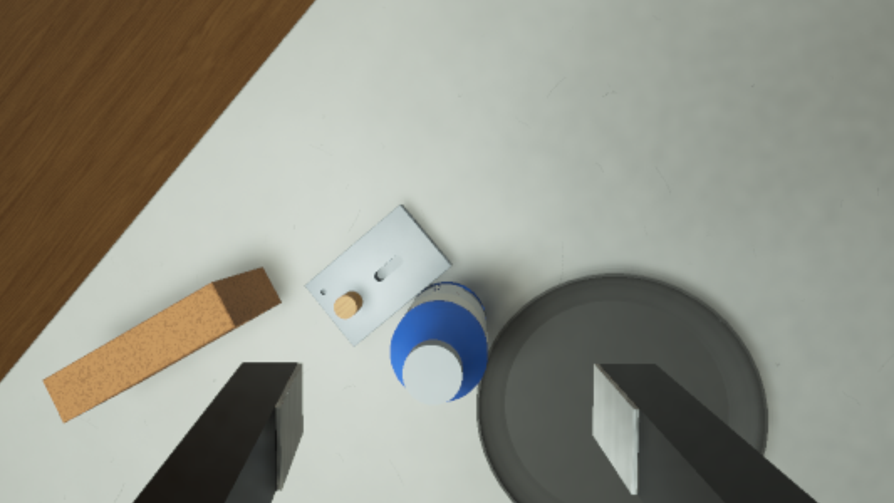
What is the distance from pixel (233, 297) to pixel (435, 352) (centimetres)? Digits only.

15.6

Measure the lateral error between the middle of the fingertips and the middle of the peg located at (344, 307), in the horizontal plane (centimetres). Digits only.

8.8

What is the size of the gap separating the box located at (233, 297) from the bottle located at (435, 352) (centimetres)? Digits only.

9.8

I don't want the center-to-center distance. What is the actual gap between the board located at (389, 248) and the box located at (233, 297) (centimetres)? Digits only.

2.6

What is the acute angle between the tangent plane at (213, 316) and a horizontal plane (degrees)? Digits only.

0

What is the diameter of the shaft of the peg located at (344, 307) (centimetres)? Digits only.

1.6

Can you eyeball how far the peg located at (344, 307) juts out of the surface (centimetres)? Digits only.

2.4

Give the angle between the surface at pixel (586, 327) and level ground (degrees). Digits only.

0

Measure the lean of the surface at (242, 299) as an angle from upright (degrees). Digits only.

0

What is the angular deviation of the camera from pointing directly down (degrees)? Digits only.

6

